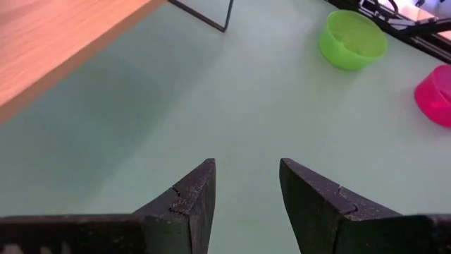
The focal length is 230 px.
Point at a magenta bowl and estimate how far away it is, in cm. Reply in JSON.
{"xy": [436, 95], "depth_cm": 38.8}
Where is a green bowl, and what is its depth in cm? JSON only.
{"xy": [352, 39], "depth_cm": 45.7}
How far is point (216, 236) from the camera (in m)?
0.256
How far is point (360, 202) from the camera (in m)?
0.064
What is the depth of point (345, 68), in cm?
42.2
